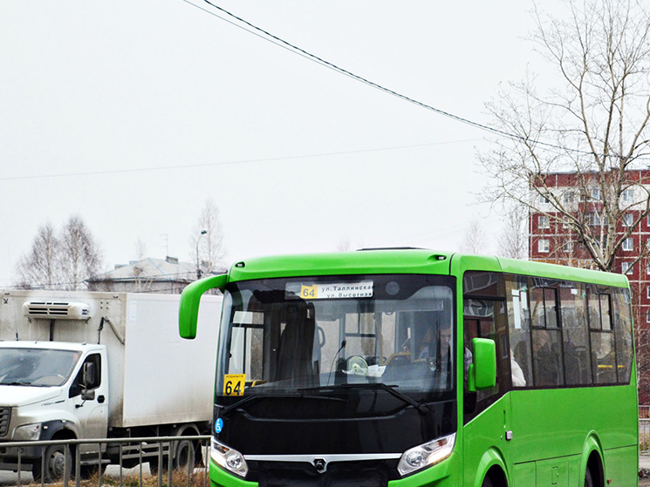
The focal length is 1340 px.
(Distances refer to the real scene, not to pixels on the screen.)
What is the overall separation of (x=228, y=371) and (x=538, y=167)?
28496mm

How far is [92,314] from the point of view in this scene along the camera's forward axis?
2435 cm

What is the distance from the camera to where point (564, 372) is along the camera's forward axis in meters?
13.9

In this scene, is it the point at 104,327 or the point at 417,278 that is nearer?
the point at 417,278

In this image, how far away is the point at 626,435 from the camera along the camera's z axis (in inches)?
629

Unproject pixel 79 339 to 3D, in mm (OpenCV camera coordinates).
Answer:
(-4410, 1730, 24257)

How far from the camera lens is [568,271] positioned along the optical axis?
14465 millimetres

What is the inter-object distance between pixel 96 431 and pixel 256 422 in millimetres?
12333

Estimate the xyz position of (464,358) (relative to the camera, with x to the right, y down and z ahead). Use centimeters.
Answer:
(120, 99, 1147)

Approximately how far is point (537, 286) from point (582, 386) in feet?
5.19

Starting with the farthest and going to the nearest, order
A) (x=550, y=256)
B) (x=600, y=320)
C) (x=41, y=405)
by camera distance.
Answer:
(x=550, y=256)
(x=41, y=405)
(x=600, y=320)

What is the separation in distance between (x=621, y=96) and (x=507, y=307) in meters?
27.0

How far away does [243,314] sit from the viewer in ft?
39.2

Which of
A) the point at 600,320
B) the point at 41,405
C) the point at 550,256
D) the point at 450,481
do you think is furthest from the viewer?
the point at 550,256

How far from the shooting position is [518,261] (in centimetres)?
1313

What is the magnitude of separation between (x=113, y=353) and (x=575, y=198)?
2104 cm

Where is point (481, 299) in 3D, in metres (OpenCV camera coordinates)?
(1.41, 0.51, 12.03)

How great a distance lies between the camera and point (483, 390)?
11747mm

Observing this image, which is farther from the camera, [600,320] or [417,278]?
[600,320]

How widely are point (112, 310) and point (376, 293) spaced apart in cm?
1351

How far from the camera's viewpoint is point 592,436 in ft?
48.4

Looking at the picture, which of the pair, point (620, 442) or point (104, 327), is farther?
point (104, 327)

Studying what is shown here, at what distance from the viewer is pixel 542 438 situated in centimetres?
1315
